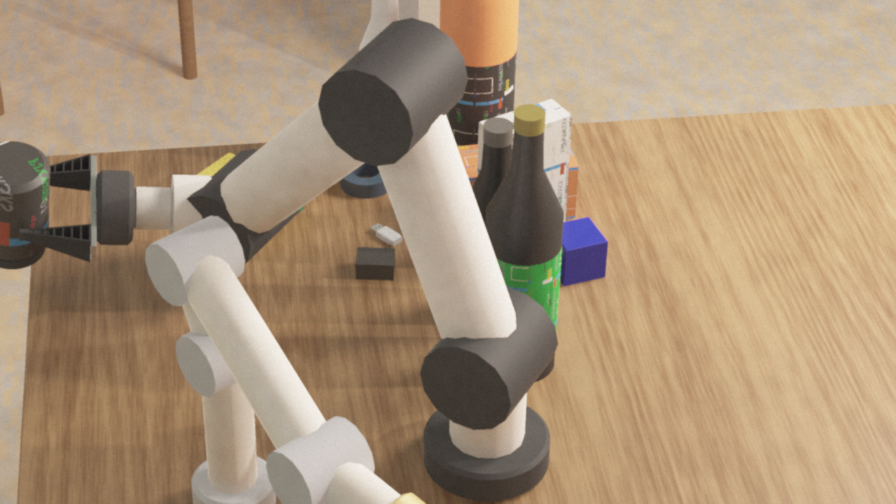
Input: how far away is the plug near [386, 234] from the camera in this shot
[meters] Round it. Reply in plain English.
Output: In camera coordinates, the plug near [386, 234] has a depth of 2.1 metres.
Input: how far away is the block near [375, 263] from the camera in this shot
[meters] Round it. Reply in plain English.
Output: In camera coordinates, the block near [375, 263] has a depth of 2.1 metres.
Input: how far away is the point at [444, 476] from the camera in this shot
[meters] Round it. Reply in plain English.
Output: In camera coordinates, the point at [444, 476] has a depth of 1.8 metres.
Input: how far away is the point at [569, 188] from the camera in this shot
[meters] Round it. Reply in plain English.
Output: In camera coordinates, the point at [569, 188] has a depth of 2.2 metres.
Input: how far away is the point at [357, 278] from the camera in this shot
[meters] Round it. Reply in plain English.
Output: In camera coordinates, the point at [357, 278] has a depth of 2.1 metres.
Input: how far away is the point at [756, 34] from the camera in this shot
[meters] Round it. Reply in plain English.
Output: In camera coordinates, the point at [756, 34] has a depth of 3.9 metres.
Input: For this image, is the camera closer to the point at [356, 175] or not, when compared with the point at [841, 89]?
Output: Yes
